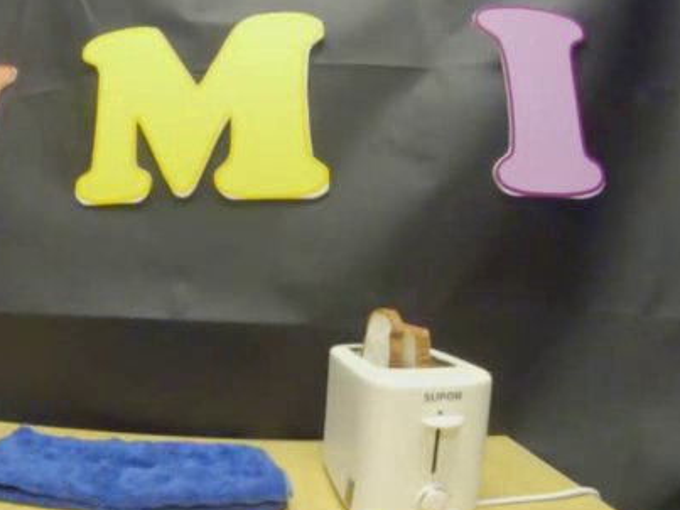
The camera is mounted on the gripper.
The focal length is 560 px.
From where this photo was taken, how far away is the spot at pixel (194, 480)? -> Seen from the camera, the spot at pixel (194, 480) lies at a depth of 46.9 cm.
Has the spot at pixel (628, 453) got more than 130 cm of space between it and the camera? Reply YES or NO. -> NO
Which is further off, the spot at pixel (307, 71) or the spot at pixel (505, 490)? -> In this photo, of the spot at pixel (307, 71) and the spot at pixel (505, 490), the more distant one is the spot at pixel (307, 71).
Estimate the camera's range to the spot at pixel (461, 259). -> Relative to the camera, the spot at pixel (461, 259) sits at a depth of 66.4 cm.
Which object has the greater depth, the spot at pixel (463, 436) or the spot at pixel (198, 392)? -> Given the spot at pixel (463, 436) and the spot at pixel (198, 392), the farther one from the lens is the spot at pixel (198, 392).
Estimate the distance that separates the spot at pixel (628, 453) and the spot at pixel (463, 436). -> The vector from the spot at pixel (628, 453) to the spot at pixel (463, 436) has a length of 37.5 cm.
